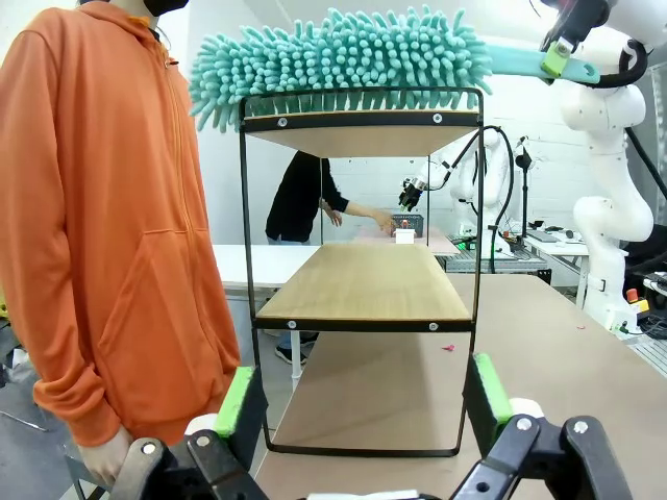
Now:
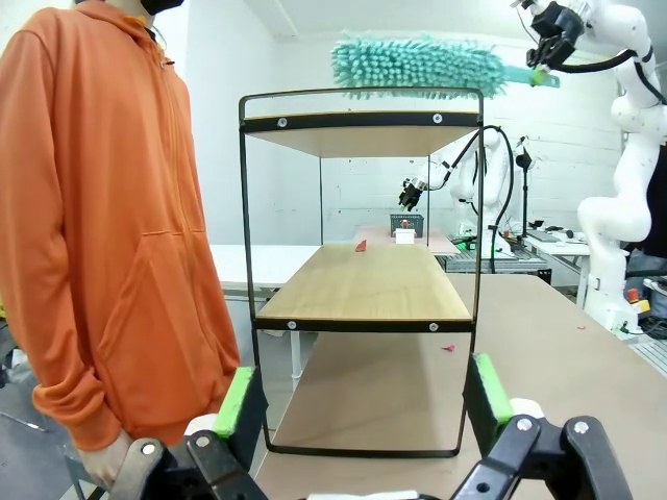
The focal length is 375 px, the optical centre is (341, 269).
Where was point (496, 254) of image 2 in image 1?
[496, 254]
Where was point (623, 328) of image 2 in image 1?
[623, 328]
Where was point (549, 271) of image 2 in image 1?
[549, 271]
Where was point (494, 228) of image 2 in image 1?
[494, 228]
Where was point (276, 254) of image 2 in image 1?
[276, 254]
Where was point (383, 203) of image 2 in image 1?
[383, 203]
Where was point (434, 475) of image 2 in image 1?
[433, 474]
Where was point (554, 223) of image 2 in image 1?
[554, 223]
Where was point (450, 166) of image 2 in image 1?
[450, 166]
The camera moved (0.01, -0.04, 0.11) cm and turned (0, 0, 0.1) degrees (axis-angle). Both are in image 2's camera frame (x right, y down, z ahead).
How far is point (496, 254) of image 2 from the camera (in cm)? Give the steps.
Same point in image 1: (496, 254)
Lens distortion: too large to triangulate
Estimated depth ~ 193.1 cm
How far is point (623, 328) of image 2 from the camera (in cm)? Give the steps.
Same point in image 1: (623, 328)
Lens distortion: too large to triangulate
Estimated depth ~ 82.6 cm
